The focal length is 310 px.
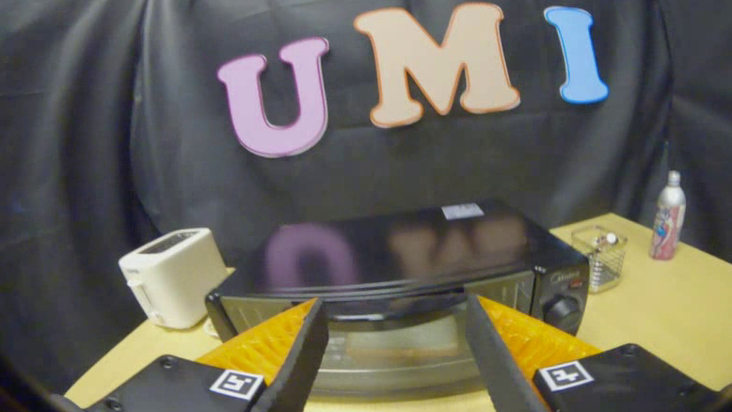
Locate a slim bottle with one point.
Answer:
(667, 217)

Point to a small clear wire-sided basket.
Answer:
(600,255)

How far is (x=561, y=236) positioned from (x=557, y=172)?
0.601 feet

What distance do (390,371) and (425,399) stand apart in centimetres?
8.4

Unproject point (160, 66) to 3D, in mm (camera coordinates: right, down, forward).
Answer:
(-618, -441, 658)

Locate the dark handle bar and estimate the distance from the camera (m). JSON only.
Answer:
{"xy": [399, 302], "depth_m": 0.219}

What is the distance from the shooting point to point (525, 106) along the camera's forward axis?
609 millimetres

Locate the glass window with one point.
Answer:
(395, 352)

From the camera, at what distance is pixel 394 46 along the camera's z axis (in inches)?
23.47

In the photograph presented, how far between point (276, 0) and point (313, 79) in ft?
0.932

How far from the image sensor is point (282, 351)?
99 millimetres

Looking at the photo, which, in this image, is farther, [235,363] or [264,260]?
[264,260]

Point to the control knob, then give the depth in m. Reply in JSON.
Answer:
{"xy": [561, 310], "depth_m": 0.213}

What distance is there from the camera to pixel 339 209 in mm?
730

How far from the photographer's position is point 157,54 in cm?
64.6

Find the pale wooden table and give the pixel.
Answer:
(692, 310)

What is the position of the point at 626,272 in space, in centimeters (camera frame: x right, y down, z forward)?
(48.4, 16.1, 41.6)

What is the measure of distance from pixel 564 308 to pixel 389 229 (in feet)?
0.743

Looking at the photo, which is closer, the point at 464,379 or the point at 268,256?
the point at 464,379

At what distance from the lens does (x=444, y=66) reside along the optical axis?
599 mm

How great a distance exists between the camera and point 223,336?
0.250 m

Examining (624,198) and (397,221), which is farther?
(624,198)

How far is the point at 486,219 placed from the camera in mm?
353
